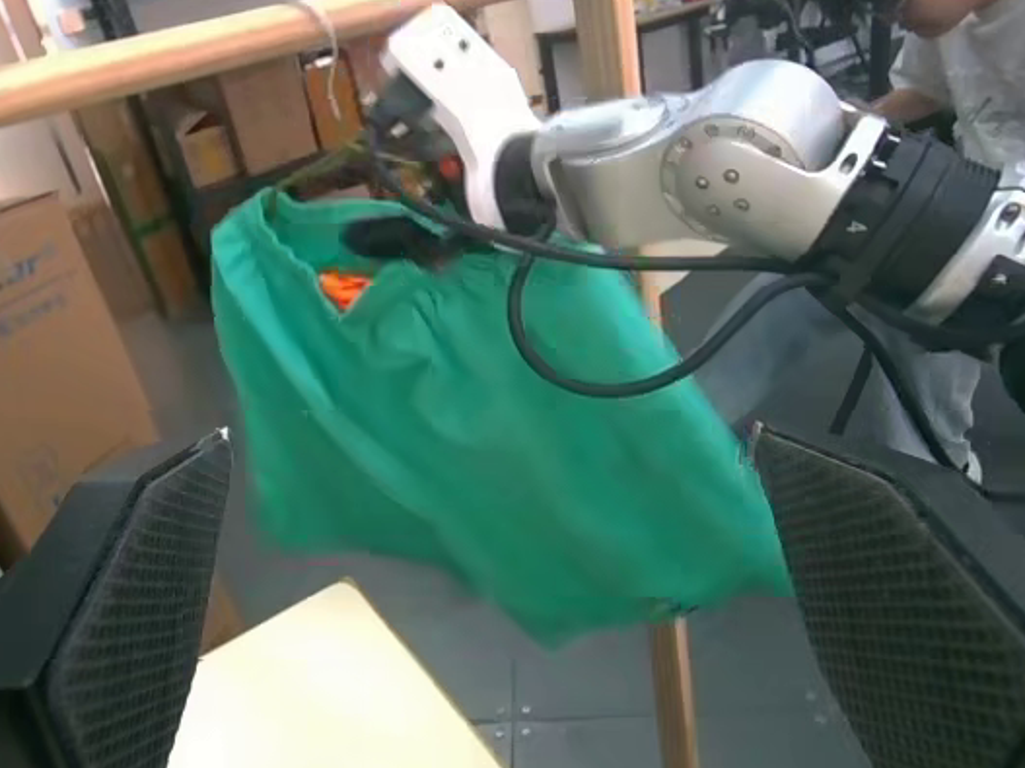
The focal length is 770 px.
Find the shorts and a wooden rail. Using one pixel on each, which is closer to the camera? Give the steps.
Shorts: pixel (473, 438), depth ≈ 44.1 cm
Wooden rail: pixel (158, 59), depth ≈ 38.1 cm
Compare the depths: 38.1 < 44.1
Closer: wooden rail
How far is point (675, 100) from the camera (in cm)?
29.3
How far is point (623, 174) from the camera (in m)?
0.292
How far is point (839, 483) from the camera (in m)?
0.085
